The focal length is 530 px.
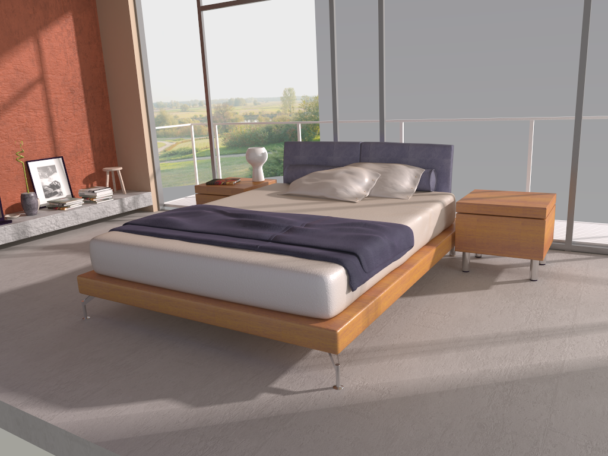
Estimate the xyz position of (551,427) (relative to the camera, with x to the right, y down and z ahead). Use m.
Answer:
(1.04, 0.84, 2.21)

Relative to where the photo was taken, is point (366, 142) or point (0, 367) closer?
point (0, 367)

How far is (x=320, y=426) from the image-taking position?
230 cm

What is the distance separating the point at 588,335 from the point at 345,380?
4.79ft

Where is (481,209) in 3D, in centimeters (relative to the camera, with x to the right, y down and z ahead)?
(131, -13, 388)

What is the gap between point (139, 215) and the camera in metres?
6.74

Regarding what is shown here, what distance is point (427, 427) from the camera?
2.26 m

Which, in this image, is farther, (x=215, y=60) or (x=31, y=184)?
(x=215, y=60)

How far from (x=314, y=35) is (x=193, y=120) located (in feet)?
22.5

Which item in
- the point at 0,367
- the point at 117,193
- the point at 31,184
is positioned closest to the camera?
the point at 0,367

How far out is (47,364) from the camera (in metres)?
2.97

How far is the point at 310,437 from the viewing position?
2.23 metres

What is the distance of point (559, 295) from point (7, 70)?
19.1 feet

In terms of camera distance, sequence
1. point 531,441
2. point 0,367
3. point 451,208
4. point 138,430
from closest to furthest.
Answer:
point 531,441, point 138,430, point 0,367, point 451,208

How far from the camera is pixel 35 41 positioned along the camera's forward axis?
5.97 m

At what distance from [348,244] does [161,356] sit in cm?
124

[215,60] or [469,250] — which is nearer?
[469,250]

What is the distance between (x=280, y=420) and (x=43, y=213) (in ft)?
14.9

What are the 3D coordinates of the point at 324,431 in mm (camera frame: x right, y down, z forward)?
(88, 874, 2263)

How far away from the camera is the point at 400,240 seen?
10.5 ft

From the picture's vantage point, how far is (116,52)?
659 centimetres

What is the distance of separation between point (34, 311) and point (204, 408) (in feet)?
6.41

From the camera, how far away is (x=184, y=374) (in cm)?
278
